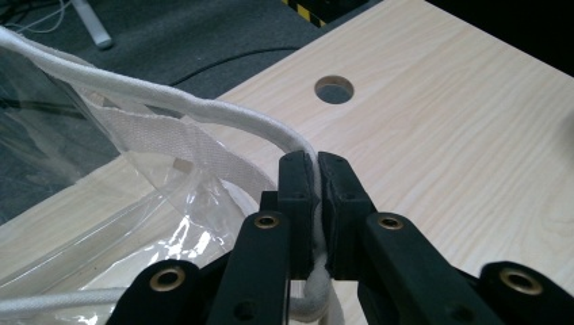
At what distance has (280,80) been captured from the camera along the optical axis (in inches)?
15.18

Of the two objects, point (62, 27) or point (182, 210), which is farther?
point (62, 27)

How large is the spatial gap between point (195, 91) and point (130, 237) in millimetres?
1067

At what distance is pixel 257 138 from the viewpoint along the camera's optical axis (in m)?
0.339

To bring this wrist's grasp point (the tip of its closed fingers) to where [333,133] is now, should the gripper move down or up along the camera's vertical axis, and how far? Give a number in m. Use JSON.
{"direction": "up", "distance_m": 0.041}

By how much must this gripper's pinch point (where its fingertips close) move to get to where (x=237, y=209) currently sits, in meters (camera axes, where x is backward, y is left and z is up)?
(-0.183, 0.059, -0.039)

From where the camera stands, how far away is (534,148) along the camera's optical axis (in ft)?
1.072

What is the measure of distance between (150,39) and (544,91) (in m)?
1.542

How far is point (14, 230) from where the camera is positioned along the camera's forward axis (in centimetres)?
28.8

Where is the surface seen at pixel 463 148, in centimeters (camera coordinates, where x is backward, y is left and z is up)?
(-32.8, -19.9, 1.6)

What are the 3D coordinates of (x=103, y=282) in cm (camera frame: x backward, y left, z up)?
(-26.8, 16.8, -11.0)

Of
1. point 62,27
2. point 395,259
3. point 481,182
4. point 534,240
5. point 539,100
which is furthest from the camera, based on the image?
point 62,27

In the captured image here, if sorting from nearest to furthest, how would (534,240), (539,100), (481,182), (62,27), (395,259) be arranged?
(395,259)
(534,240)
(481,182)
(539,100)
(62,27)

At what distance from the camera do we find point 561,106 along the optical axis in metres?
0.357

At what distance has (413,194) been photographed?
0.301m

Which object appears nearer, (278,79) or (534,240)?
(534,240)

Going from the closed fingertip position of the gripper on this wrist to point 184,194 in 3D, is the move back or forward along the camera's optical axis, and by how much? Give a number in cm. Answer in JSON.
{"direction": "forward", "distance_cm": 19.6}

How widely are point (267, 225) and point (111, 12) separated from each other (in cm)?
192.1

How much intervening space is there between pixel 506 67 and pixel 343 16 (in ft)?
4.190

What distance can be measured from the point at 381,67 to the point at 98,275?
1.321 ft

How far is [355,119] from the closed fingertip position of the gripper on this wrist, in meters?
0.255

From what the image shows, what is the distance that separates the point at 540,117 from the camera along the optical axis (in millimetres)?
348

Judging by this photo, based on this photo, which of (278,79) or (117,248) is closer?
(117,248)

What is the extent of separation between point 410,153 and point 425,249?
0.285 m

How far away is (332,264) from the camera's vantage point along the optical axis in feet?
0.279

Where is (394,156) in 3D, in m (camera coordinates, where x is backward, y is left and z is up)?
(-0.324, -0.119, 0.007)

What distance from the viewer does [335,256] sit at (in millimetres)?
84
